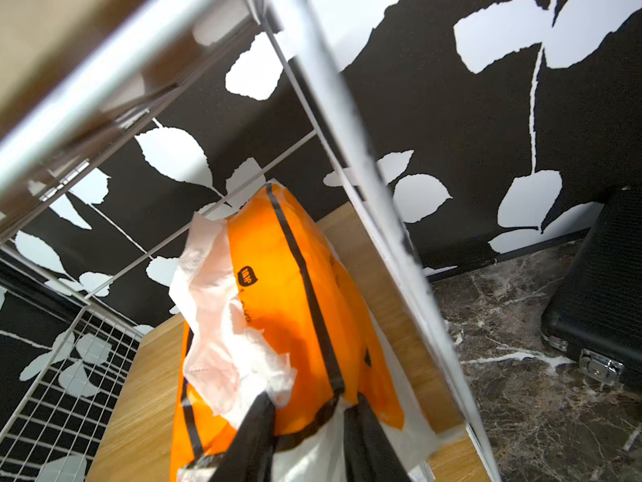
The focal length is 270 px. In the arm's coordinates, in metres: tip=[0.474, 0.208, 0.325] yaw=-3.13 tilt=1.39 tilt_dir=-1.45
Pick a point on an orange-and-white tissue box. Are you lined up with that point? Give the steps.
Orange-and-white tissue box: at (283, 292)
Spot straight below the gripper: (307, 401)
Error right in the picture ≈ -0.002 m
Error up in the picture ≈ 0.034 m
Picture right, in the arm's axes = (cos(yaw), sin(yaw)) = (cos(-3.13), sin(-3.13)) = (-1.000, -0.012)
Picture up, in the arm's axes = (-sin(yaw), cos(yaw)) = (0.012, -1.000)
Move = error right * picture right + error up * picture up = -0.002 * (-1.000, -0.012) + 0.034 * (0.012, -1.000) = (0.002, -0.034) m
Goal = tip + move = (0.474, 0.208) + (0.002, -0.034) = (0.476, 0.174) m
Distance to move = sqrt(0.002^2 + (-0.034)^2) = 0.034 m
Lined up (within 0.02 m)? 0.034 >= 0.02, so no
